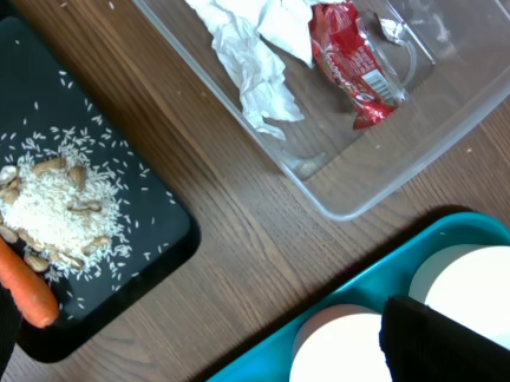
Question: If someone blew on the red wrapper at pixel <342, 51> from the side facing away from the middle of the photo, which way would it drift in the image, left or right?
Answer: left

Question: If a push sent the carrot at pixel <36, 302> sliding toward the red wrapper at pixel <342, 51>, which direction would it head from the camera's viewpoint, right or left?
Answer: right

Question: If you stood in front of the camera facing into its lens, which hand would be on the side of the carrot at pixel <36, 302>: right or left?
Answer: right

